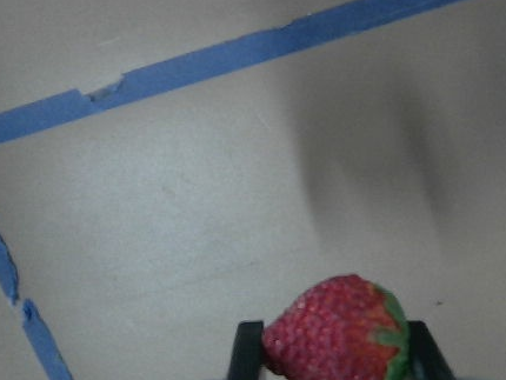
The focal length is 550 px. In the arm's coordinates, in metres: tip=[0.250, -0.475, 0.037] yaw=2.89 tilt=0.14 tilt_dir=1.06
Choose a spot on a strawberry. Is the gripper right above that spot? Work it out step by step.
Strawberry: at (339, 344)
Where the gripper would land: (327, 285)
Offset right in the picture: about 0.001 m
Offset up in the picture: about 0.023 m (measured in the arm's xy plane; from this camera angle, the point appears below the landing spot)
Picture right, in the arm's axes = (cos(yaw), sin(yaw)) = (cos(2.89), sin(2.89)) = (-0.969, 0.249)
Picture up, in the arm's axes = (-sin(yaw), cos(yaw)) = (-0.249, -0.969)
Move = offset right * picture right + offset up * picture up = 0.001 * (-0.969, 0.249) + 0.023 * (-0.249, -0.969) = (-0.007, -0.022) m
New position = tip + move = (0.250, -0.475) + (-0.007, -0.022) = (0.243, -0.497) m
Distance to move = sqrt((-0.007)^2 + (-0.022)^2) = 0.023 m
Lined up (within 0.02 m)? 0.023 >= 0.02, so no
